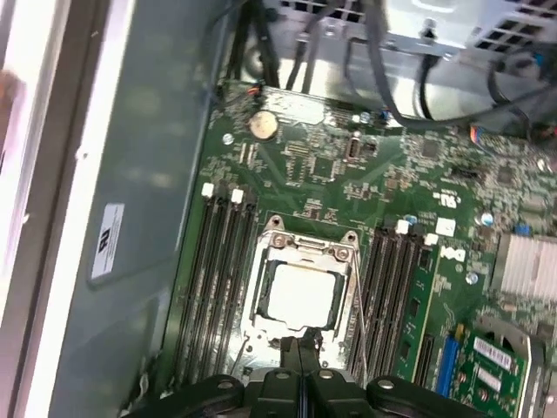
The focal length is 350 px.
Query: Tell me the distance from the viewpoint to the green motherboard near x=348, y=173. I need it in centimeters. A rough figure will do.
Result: Maybe 25 cm.
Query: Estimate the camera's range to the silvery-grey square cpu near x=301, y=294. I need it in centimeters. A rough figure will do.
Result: Looks like 24 cm.
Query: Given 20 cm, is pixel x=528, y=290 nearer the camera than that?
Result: no
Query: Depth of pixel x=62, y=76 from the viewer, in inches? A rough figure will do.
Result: It's roughly 4 in from the lens.
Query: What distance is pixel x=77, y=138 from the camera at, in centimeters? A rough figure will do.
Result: Roughly 10 cm from the viewpoint.
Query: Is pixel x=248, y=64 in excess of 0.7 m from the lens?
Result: no
